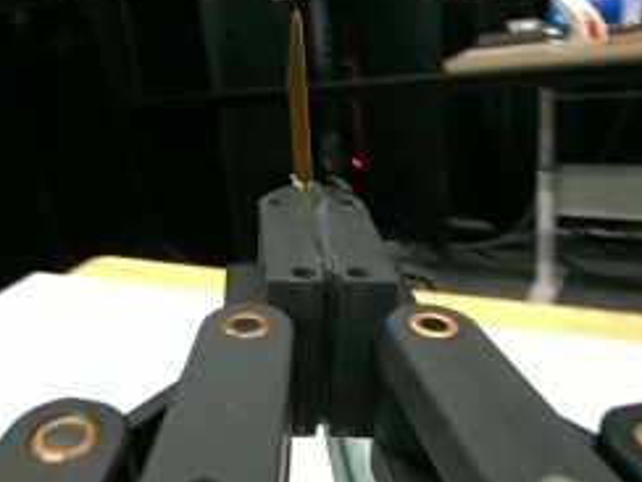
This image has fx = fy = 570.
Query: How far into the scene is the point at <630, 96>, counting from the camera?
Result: approximately 154 cm
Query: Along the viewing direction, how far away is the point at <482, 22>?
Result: approximately 172 cm
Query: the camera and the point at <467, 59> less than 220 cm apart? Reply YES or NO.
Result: YES
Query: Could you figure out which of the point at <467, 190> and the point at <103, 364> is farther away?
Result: the point at <467, 190>
